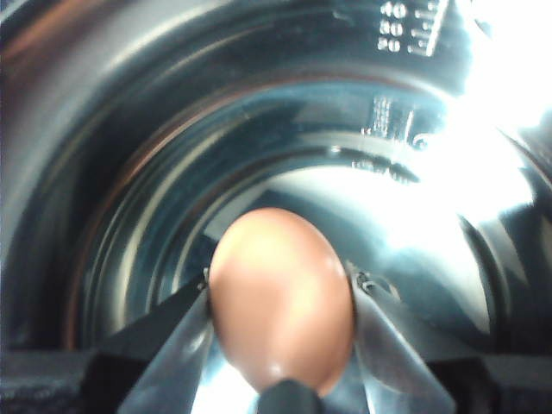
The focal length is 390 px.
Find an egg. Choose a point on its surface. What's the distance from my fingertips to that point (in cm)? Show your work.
Where the fingertips would meet: pixel (282, 280), depth ≈ 13.4 cm
Egg: pixel (280, 294), depth ≈ 11.9 cm
Forward = object depth - fingertip depth = 11.9 - 13.4 = -1.5 cm
Right of the fingertips ≈ -0.1 cm
Down from the fingertips ≈ 0.1 cm
Total distance = √(forward² + right² + down²) = √((-1.5)² + (-0.1)² + 0.1²) = 1.5 cm
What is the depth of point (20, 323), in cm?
12.3
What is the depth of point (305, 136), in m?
0.163
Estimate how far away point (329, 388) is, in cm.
12.4
